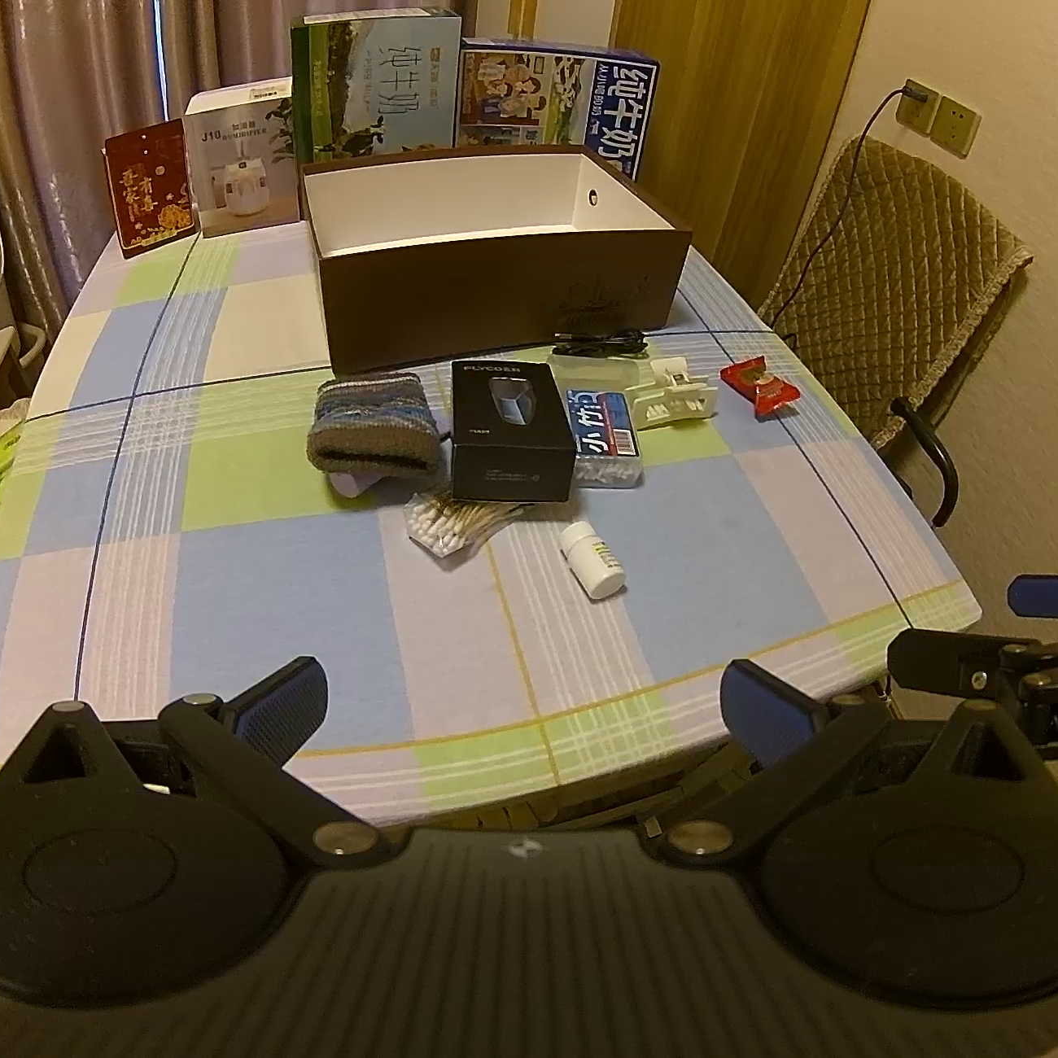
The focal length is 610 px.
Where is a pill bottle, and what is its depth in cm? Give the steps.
Position in the image: (594, 561)
Edges: (567, 526), (614, 594)
Size in the image = √((614 − 567)² + (594 − 526)²) = 83 px
Physical size ≈ 5.5 cm
Distance from the camera = focal length × physical size ÷ size in the image = 610 × 5.5 ÷ 83 = 40.4 cm
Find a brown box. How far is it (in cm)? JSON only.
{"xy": [500, 309], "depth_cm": 49.9}
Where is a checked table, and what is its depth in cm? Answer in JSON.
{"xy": [213, 570], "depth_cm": 37.1}
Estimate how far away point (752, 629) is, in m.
0.381
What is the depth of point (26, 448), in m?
0.413
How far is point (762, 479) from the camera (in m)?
0.467
